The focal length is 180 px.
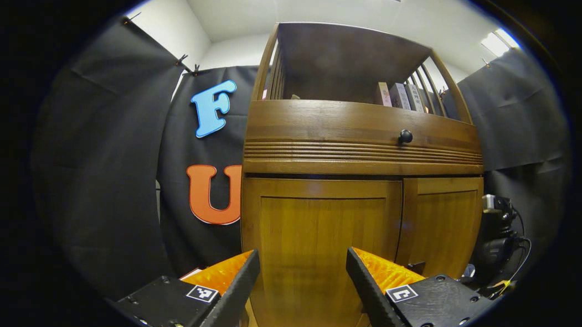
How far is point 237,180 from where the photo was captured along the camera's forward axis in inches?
27.39

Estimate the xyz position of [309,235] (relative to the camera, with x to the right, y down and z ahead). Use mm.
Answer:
(26, 125, 250)

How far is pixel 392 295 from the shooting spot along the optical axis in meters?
0.051

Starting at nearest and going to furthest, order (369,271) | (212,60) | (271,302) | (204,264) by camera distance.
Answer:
(369,271) → (271,302) → (204,264) → (212,60)

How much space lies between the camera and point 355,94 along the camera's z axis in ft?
2.257

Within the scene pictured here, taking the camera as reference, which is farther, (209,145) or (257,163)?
(209,145)

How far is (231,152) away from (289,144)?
0.512 metres

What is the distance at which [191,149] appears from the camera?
0.695m

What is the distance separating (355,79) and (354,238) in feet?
2.348

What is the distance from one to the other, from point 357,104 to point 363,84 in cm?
54.8

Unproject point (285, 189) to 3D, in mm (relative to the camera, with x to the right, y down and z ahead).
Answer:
(-8, 43, 257)

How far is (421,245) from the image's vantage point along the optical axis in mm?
231

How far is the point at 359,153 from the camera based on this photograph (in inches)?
10.10

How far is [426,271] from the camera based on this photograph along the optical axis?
0.717 feet

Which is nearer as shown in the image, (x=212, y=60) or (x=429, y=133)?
(x=429, y=133)

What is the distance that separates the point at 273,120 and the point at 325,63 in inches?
19.99

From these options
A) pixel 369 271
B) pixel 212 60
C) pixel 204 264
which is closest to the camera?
pixel 369 271

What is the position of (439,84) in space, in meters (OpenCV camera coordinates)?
(1.240, -0.817, 0.962)

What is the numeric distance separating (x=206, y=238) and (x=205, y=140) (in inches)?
19.01

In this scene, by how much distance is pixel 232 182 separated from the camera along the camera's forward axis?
2.267 ft

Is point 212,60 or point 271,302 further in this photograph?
point 212,60

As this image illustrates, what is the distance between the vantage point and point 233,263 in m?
0.112

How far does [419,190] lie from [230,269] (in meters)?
0.307
